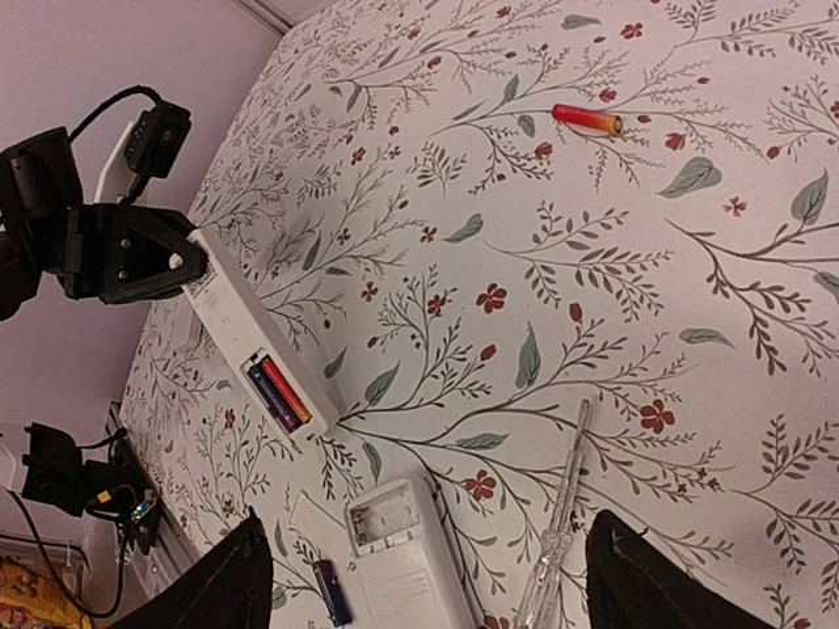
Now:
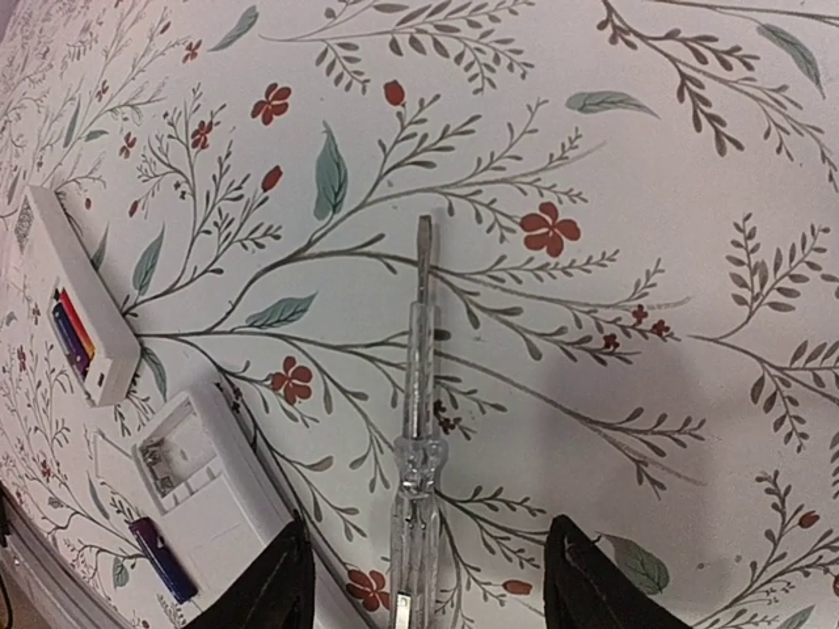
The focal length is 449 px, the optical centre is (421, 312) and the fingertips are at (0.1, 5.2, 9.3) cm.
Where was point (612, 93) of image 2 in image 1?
[708, 330]
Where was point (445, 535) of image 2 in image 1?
[558, 597]
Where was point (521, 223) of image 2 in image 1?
[640, 410]
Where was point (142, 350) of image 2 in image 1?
[364, 444]
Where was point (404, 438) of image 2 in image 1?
[549, 530]
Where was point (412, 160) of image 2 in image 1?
[582, 361]
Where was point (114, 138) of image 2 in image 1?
[357, 281]
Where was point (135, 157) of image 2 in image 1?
[377, 304]
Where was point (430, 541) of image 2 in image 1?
[549, 598]
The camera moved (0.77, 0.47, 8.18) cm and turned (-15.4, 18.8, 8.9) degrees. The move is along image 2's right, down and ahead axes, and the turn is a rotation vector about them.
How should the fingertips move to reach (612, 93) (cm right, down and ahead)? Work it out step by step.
In image 1: (708, 330)
Lens distortion: too large to triangulate
Depth ≈ 10.2 cm
Right of the camera ≈ 5.1 cm
Down from the camera ≈ -5.8 cm
From the fingertips = (right, down, depth) − fingertips = (5.1, -5.8, 10.2) − (0.1, 5.2, 9.3) = (5.0, -11.0, 0.9) cm
Between the fingers? no
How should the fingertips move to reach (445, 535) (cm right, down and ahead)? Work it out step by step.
In image 1: (558, 597)
Lens distortion: too large to triangulate
Depth ≈ 11.7 cm
Right of the camera ≈ 0.7 cm
Down from the camera ≈ 6.4 cm
From the fingertips = (right, down, depth) − fingertips = (0.7, 6.4, 11.7) − (0.1, 5.2, 9.3) = (0.6, 1.2, 2.4) cm
Between the fingers? no
